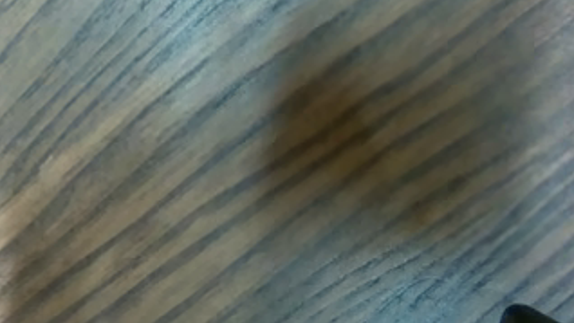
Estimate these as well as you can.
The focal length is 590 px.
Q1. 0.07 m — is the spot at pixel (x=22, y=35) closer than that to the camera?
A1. no

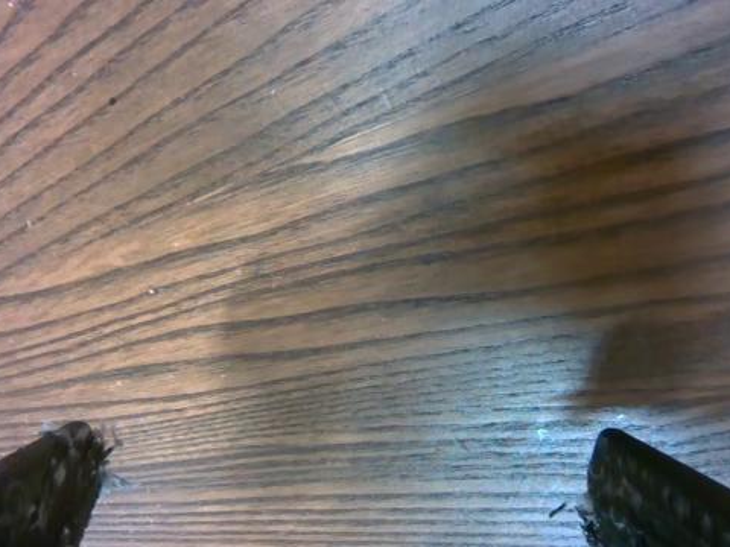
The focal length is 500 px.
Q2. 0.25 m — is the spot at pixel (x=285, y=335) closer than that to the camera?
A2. yes

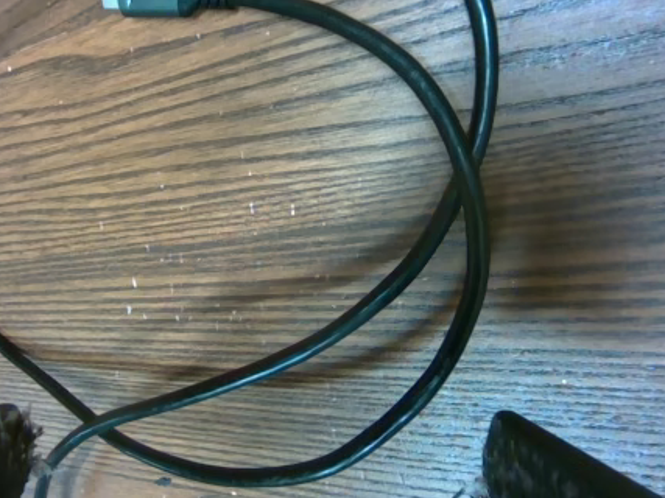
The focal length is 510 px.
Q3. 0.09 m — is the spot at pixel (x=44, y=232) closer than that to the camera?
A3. no

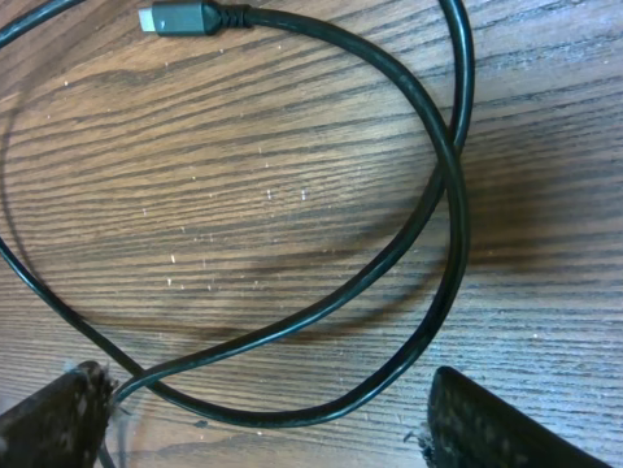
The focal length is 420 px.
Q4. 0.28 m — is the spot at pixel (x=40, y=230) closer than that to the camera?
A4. yes

